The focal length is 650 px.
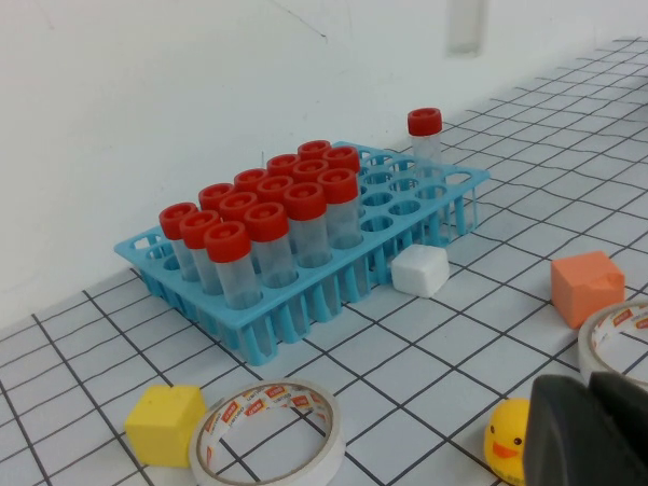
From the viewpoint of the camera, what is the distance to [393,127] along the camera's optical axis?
0.797 meters

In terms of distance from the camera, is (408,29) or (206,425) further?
(408,29)

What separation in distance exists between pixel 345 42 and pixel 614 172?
0.305 m

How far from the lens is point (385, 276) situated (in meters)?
0.527

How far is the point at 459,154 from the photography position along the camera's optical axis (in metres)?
0.749

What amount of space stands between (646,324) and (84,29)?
0.476 metres

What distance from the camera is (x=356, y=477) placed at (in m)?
0.358

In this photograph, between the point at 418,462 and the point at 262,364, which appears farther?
the point at 262,364

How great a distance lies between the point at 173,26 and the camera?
58.7cm

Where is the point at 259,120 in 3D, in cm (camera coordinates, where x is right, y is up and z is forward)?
(-6.6, 12.5, 67.1)

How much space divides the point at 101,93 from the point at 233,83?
12.9 cm

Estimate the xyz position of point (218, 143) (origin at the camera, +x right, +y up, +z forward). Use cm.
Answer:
(-10.4, 9.8, 64.9)

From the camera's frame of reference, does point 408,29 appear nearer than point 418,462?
No

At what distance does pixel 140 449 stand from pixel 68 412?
0.091 metres

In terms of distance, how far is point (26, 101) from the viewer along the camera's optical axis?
0.529 m

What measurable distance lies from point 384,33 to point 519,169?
0.217 metres

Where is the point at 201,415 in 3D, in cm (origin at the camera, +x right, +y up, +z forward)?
(-7.5, -10.6, 40.1)

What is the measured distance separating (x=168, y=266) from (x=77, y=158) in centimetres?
13.4

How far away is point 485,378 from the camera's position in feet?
1.351

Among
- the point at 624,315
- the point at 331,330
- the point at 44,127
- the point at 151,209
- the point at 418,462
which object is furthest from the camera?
the point at 151,209

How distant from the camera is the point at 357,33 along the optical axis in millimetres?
720

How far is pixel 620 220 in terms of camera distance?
1.808 feet

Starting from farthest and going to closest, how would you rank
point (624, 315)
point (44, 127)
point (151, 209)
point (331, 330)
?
point (151, 209) → point (44, 127) → point (331, 330) → point (624, 315)
